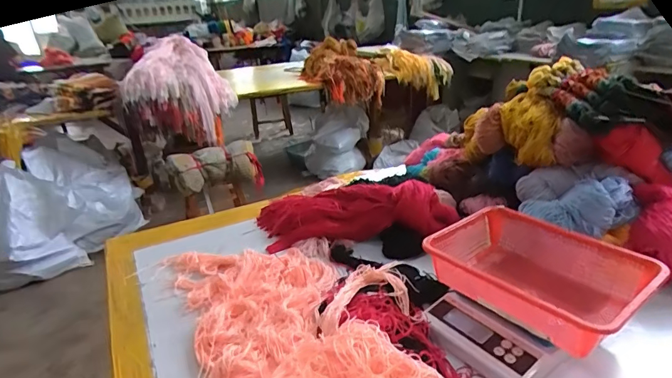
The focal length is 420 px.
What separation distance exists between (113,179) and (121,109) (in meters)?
0.384

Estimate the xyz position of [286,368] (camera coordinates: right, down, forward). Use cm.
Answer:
(-5.5, 19.9, 46.6)

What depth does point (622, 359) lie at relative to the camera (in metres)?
0.538

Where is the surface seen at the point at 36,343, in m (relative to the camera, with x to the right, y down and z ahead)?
(-1.201, 0.619, 1.684)

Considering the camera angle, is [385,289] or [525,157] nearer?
[385,289]

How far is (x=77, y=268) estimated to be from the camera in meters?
2.041

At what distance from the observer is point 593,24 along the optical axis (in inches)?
93.68

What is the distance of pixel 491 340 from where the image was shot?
52.1 centimetres

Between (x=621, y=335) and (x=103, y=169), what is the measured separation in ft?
7.914

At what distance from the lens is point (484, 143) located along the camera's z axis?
85.5 cm

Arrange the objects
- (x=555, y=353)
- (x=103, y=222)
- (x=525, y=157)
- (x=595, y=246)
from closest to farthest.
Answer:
(x=555, y=353) < (x=595, y=246) < (x=525, y=157) < (x=103, y=222)

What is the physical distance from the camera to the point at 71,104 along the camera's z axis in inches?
86.59

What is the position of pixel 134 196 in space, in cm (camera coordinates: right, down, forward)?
(-117.6, 4.2, 245.5)

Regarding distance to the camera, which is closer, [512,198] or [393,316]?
[393,316]

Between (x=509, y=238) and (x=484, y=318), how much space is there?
17.8 cm

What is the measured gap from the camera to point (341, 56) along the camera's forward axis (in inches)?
97.64

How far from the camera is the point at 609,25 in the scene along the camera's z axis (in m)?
2.340

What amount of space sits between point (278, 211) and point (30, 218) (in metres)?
1.471

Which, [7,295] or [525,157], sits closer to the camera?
[525,157]

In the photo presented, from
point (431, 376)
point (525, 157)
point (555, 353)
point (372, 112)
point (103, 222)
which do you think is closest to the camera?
point (431, 376)

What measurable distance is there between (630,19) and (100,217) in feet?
9.913

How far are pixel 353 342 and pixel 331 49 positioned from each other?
2.227 m

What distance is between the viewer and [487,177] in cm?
89.1
